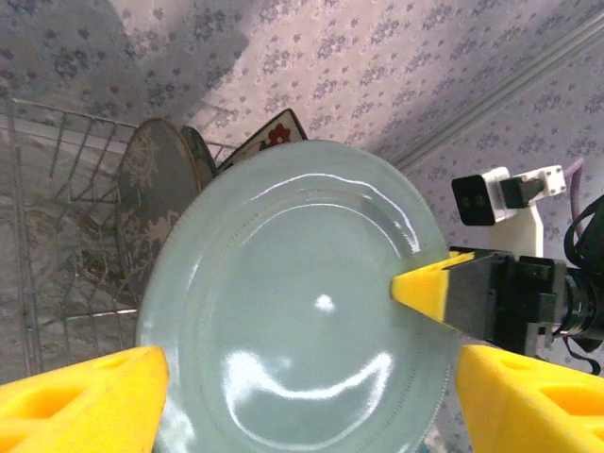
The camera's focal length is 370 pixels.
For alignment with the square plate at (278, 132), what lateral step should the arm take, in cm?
Left by 4.4 cm.

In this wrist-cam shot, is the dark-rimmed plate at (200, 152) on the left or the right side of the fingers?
Left.

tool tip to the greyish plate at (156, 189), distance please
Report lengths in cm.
Roughly 36.8 cm.

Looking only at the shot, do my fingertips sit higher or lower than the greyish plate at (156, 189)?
Lower.

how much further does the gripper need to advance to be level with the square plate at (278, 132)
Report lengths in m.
Roughly 0.438 m.

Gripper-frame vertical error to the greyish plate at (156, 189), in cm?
Down by 6.7 cm.

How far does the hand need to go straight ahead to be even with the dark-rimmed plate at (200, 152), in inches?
Roughly 12.0 in.

